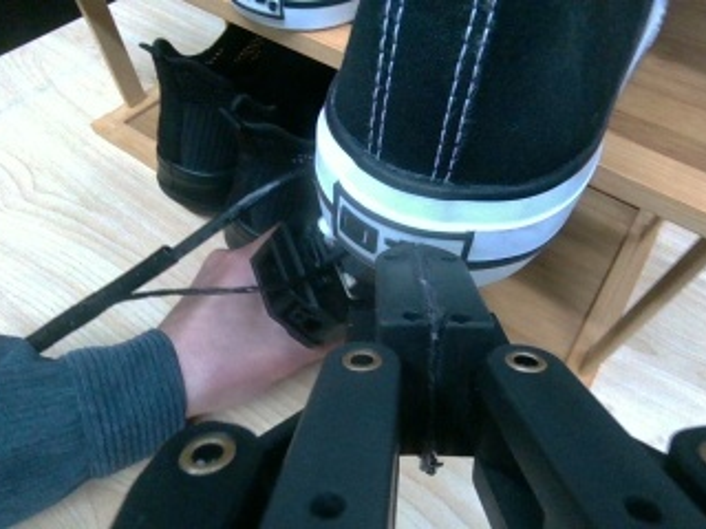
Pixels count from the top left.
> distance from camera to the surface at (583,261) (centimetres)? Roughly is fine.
36
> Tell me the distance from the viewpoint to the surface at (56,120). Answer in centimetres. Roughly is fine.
46
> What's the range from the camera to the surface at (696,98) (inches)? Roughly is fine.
8
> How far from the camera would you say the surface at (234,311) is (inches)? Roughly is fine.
10
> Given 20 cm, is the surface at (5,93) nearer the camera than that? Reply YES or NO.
NO
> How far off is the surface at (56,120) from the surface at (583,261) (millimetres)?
487
